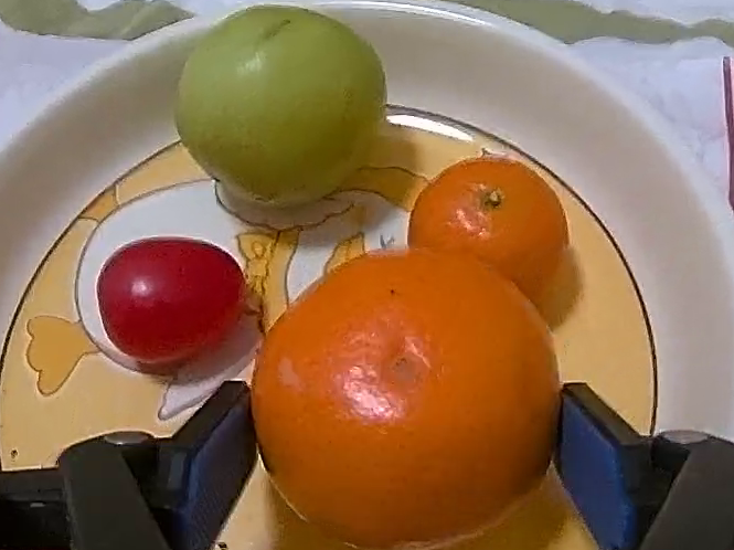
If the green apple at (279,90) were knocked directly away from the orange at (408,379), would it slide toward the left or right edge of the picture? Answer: left
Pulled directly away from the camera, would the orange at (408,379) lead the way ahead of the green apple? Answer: no
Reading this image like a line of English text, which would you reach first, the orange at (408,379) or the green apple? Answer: the green apple
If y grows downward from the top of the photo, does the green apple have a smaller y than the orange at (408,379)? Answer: yes
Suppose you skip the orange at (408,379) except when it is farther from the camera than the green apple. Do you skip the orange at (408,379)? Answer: yes
